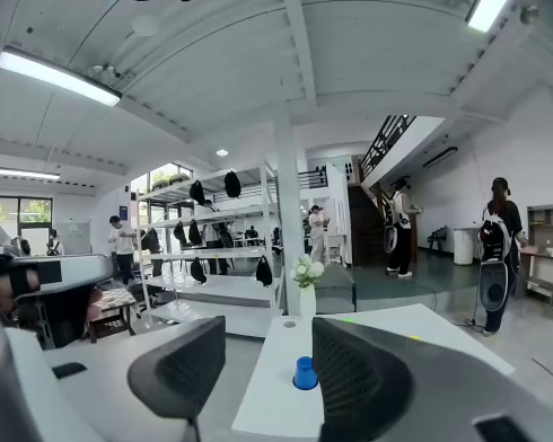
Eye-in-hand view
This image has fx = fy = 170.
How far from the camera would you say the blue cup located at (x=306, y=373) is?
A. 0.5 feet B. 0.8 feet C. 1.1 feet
C
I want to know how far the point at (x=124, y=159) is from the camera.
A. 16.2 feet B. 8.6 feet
B
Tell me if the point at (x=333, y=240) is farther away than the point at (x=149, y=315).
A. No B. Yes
B
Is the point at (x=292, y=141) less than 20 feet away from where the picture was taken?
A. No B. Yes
B
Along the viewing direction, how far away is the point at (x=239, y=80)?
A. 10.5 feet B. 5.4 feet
B
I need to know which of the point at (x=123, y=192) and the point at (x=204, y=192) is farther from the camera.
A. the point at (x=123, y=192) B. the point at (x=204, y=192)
A
